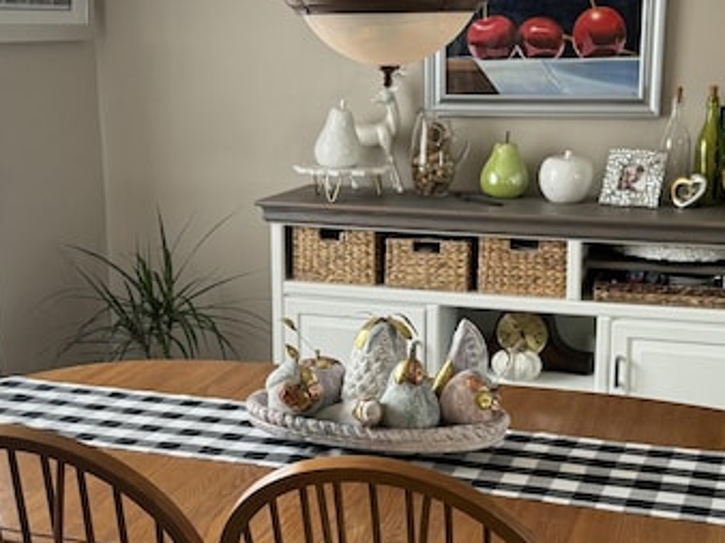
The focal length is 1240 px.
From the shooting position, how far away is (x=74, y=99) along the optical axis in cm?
413

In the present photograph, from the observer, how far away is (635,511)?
1.98 meters

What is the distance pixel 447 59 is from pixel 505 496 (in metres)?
2.06

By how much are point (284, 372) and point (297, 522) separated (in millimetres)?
359

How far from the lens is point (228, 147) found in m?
4.18

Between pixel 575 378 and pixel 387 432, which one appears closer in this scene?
pixel 387 432

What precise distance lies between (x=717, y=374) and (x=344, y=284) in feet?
3.57

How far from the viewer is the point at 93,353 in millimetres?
4285

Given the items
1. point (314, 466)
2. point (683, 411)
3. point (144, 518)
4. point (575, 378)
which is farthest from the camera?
point (575, 378)

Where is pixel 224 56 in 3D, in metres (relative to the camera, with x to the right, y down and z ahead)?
(-0.46, -0.71, 4.12)

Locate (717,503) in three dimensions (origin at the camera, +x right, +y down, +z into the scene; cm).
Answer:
(58, 38, 201)

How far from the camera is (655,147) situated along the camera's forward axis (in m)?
3.72

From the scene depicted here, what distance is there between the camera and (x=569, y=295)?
345cm

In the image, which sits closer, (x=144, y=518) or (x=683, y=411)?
(x=144, y=518)

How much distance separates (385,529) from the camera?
1.92 meters

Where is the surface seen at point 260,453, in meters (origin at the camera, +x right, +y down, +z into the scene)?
(-0.18, 0.33, 2.24)

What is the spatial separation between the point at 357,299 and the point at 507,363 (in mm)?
476

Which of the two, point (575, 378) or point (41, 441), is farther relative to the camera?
point (575, 378)

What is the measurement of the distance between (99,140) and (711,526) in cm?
290

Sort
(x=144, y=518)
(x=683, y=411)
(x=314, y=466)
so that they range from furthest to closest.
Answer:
(x=683, y=411), (x=144, y=518), (x=314, y=466)

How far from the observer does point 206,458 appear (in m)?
2.23

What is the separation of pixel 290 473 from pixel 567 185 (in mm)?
2192

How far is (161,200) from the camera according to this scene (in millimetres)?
4292
